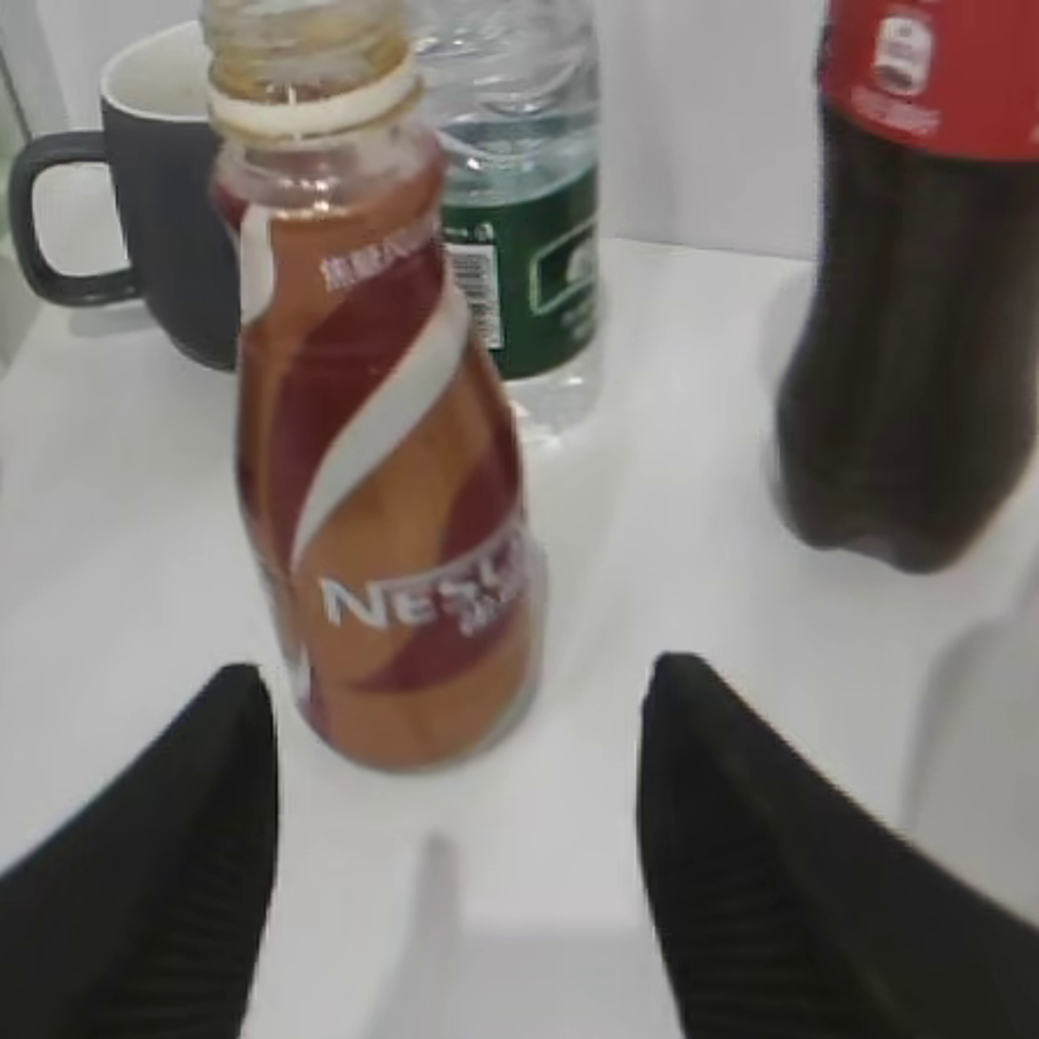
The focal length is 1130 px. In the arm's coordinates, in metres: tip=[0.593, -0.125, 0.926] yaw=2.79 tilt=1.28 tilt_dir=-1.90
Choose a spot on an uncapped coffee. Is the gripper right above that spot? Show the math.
Uncapped coffee: at (389, 463)
Going straight down, the gripper lands: below the picture
Error right in the picture ≈ -0.013 m
Error up in the picture ≈ 0.076 m
Picture right, in the arm's axes = (cos(yaw), sin(yaw)) = (cos(2.79), sin(2.79)) = (-0.939, 0.344)
Picture up, in the arm's axes = (-sin(yaw), cos(yaw)) = (-0.344, -0.939)
Move = error right · picture right + error up · picture up = -0.013 · (-0.939, 0.344) + 0.076 · (-0.344, -0.939) = (-0.014, -0.076) m
Goal = tip + move = (0.593, -0.125) + (-0.014, -0.076) = (0.579, -0.201) m
Length of the move = √((-0.014)² + (-0.076)²) = 0.077 m
Lined up (within 0.02 m)? 0.077 ≥ 0.02, so no
